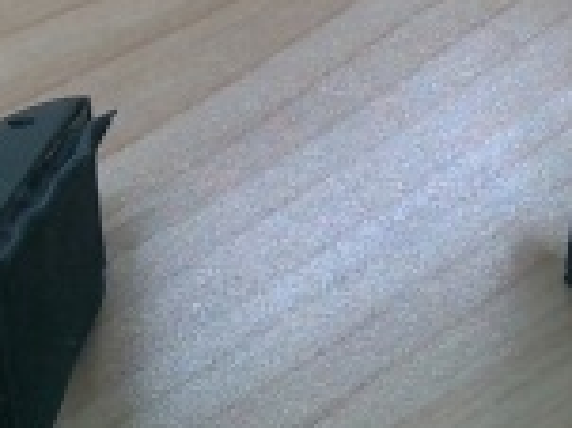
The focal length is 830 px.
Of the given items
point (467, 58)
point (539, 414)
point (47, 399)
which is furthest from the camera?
point (467, 58)

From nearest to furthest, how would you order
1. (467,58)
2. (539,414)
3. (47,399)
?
1. (47,399)
2. (539,414)
3. (467,58)

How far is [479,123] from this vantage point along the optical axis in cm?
11.6

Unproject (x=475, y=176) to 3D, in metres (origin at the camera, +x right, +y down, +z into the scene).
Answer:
(0.026, -0.005, 0.113)

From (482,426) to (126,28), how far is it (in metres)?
0.074

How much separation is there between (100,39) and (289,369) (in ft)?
0.184

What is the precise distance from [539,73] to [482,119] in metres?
0.012

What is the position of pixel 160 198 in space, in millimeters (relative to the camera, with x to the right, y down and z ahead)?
(-17, -2, 111)

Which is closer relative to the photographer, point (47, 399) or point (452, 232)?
point (47, 399)

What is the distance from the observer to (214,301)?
4.14 inches

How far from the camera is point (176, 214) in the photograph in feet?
0.360

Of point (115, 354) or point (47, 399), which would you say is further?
point (115, 354)

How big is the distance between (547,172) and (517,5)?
2.9 cm

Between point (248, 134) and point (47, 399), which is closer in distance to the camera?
point (47, 399)

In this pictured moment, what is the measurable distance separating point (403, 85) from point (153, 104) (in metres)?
0.036

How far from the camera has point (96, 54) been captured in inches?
4.71

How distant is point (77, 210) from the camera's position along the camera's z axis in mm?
84

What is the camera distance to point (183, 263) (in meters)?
0.107

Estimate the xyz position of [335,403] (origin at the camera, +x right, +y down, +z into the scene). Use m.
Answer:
(0.006, 0.023, 0.100)

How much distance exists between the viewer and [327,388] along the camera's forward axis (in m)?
0.101

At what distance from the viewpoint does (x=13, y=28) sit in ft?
0.398

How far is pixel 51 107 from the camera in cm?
8.6

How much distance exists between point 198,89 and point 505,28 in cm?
4.7
